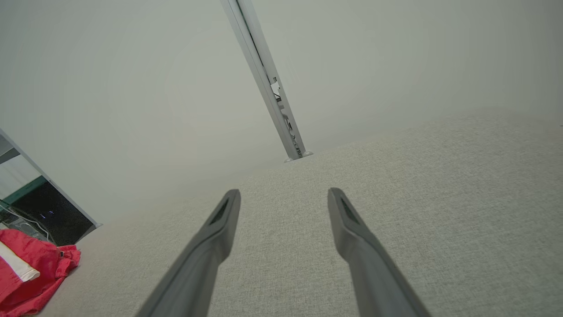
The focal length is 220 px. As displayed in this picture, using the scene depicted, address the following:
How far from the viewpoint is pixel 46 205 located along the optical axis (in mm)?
1194

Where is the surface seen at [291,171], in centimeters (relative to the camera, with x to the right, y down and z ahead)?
(2.1, 2.7, 41.4)

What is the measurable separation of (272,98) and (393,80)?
1.143 ft

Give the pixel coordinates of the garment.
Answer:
(31, 273)

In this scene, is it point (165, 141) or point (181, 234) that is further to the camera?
point (165, 141)

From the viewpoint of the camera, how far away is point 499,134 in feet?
0.976

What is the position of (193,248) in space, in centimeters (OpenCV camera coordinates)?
(-2.9, 3.0, 7.2)

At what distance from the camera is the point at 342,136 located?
0.708 meters

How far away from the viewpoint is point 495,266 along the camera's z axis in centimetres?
16.3

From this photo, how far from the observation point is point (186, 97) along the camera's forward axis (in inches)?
26.20

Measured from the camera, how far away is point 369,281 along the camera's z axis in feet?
0.215

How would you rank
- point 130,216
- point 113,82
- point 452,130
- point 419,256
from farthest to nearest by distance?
point 113,82, point 130,216, point 452,130, point 419,256

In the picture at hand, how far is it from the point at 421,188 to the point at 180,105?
66.8 cm

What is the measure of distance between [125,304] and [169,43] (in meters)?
0.608

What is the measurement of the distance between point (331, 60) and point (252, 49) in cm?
21.7

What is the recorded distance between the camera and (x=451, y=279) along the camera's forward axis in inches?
6.60

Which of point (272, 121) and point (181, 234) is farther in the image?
point (272, 121)

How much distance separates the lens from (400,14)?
53.2 cm
